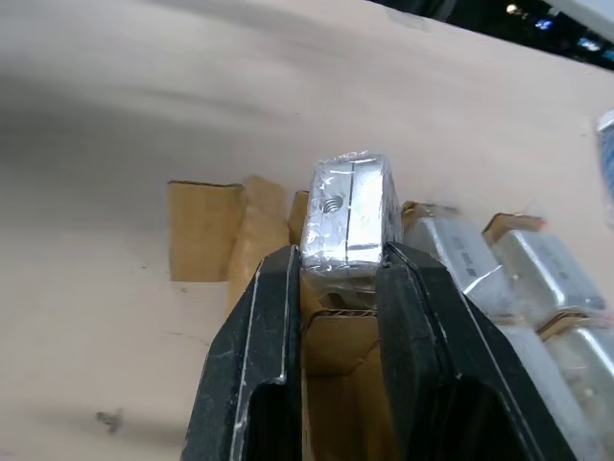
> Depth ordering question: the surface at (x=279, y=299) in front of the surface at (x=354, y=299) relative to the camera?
Yep
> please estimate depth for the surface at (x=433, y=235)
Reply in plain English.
Around 13.6 centimeters.
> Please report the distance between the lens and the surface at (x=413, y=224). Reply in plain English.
Its depth is about 14.7 centimeters.
